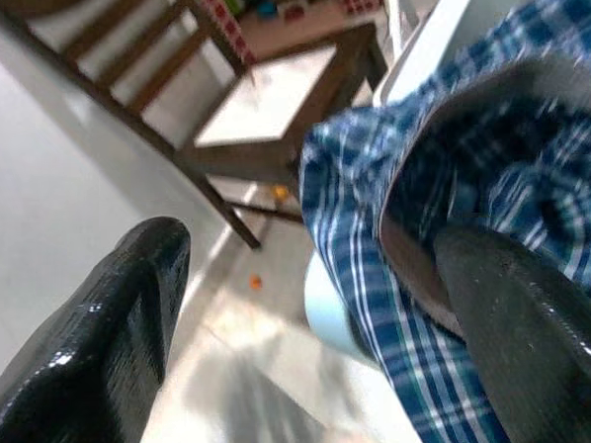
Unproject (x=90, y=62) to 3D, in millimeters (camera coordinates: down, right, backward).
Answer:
(-356, -460, -892)

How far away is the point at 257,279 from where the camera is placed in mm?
1177

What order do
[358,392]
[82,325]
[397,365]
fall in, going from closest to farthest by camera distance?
1. [82,325]
2. [397,365]
3. [358,392]

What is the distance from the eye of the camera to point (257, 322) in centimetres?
107.4

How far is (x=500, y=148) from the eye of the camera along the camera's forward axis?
189 millimetres

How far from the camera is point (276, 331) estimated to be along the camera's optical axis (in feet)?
3.374

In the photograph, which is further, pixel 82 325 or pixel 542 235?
pixel 542 235

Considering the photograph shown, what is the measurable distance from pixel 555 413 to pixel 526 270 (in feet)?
0.077

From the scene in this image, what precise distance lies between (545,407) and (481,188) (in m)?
0.141

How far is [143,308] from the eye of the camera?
2.73 inches

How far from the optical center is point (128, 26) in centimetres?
94.7

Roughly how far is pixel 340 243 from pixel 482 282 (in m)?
0.112

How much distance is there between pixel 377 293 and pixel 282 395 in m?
0.836

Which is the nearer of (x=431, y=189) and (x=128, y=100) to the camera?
(x=431, y=189)

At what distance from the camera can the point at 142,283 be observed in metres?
0.070

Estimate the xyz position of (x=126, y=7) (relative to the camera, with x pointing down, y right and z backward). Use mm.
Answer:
(-489, -387, -908)

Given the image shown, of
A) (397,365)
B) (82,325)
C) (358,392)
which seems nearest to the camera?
(82,325)

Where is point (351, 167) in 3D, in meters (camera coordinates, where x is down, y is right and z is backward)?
(-0.026, 0.026, -0.192)

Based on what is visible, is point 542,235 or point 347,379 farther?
point 347,379

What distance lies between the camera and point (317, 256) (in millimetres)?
216

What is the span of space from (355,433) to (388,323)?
2.443 ft

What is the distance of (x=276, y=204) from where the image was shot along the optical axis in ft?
4.067

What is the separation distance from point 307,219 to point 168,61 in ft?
3.042
